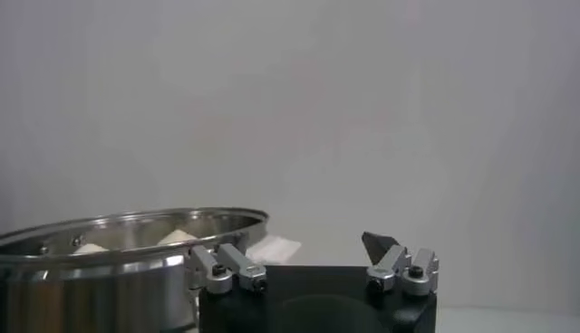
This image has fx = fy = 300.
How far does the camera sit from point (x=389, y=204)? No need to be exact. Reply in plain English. Somewhere near 61 cm.
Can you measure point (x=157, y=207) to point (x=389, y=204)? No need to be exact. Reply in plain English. roughly 57 cm
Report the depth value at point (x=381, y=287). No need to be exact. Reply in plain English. It's about 15 cm away.
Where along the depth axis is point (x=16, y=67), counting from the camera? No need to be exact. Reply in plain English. Point (x=16, y=67) sits about 92 cm away.
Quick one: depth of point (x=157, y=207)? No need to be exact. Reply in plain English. Depth: 78 cm.
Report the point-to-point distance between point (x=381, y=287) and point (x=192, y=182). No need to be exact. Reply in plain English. I'd say 67 cm.
